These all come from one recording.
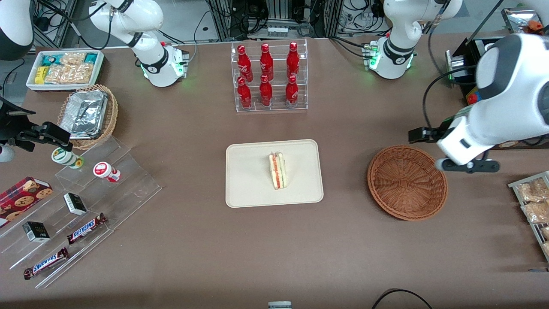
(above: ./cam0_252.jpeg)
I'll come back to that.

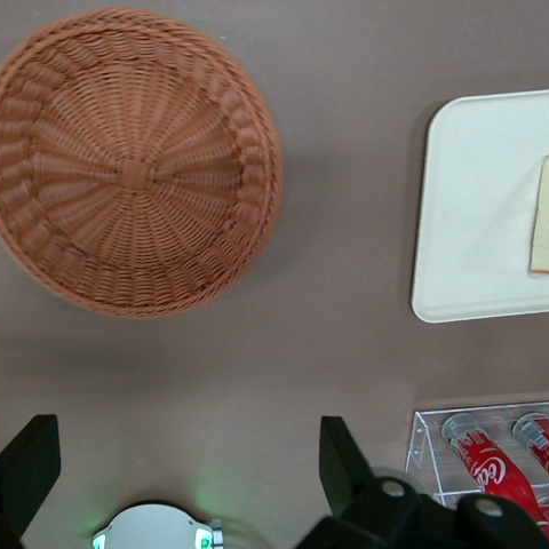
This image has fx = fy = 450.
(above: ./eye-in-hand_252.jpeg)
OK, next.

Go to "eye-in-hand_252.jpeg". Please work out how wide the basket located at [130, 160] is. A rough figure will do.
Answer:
about 0.29 m
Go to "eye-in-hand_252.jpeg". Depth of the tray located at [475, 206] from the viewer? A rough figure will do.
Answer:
about 0.50 m
